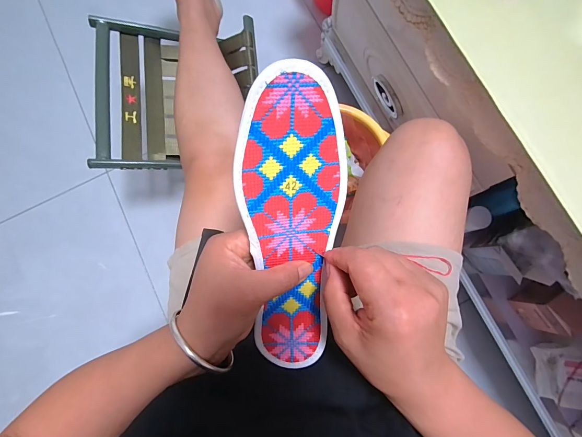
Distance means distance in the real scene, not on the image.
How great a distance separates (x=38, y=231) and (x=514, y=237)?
1398 millimetres

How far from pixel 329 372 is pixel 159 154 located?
0.558 m

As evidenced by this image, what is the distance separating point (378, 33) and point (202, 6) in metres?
0.383

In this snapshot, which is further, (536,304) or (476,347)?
(476,347)

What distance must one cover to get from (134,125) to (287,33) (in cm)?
58.3

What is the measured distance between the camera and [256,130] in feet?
0.655

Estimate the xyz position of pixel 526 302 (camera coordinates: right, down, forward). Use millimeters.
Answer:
(519, 186, 668)

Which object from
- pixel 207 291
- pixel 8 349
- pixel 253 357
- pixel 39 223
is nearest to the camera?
pixel 207 291

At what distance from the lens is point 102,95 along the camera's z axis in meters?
0.614

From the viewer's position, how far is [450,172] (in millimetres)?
395

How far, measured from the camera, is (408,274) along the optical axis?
207 millimetres

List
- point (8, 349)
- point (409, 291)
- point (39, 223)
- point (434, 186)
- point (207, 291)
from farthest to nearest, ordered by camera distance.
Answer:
point (8, 349)
point (39, 223)
point (434, 186)
point (207, 291)
point (409, 291)

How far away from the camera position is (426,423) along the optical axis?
0.219 m

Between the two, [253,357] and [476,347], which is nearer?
[253,357]

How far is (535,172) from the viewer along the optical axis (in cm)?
39.2

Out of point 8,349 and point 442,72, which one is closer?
point 442,72

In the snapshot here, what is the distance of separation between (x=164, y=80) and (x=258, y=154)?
23.81 inches

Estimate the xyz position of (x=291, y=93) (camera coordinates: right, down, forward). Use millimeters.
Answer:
(1, -81, 196)

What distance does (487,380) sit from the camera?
0.830 m

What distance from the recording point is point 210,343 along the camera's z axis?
226mm

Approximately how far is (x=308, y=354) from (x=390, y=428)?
8.4 centimetres

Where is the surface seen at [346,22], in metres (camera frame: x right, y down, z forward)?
(0.133, -0.468, 0.726)

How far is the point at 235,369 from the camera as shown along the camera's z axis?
266mm
